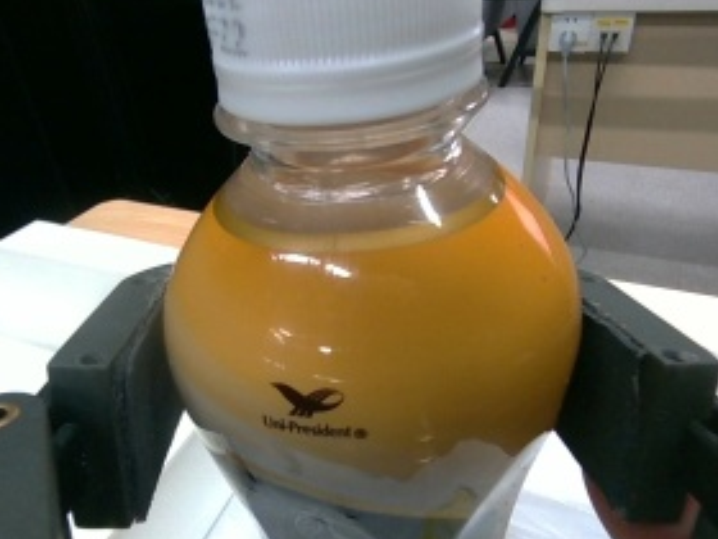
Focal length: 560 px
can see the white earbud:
false
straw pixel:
not found
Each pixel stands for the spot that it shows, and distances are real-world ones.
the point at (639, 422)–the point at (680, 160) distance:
1.476 m
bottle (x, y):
(367, 324)
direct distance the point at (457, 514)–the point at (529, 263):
0.037 m
